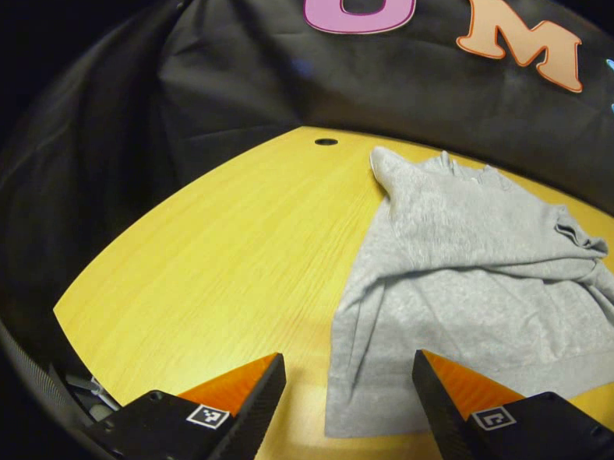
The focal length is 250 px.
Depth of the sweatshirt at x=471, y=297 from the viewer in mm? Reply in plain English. Approximately 196 millimetres.
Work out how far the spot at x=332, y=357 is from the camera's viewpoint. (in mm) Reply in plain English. I'd say 160 millimetres.
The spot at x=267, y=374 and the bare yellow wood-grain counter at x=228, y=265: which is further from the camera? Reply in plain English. That would be the bare yellow wood-grain counter at x=228, y=265.
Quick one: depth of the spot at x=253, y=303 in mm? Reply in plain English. The spot at x=253, y=303 sits about 210 millimetres away.
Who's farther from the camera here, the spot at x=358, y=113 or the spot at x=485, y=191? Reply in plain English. The spot at x=358, y=113.
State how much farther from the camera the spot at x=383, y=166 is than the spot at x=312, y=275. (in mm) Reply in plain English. About 101 millimetres.
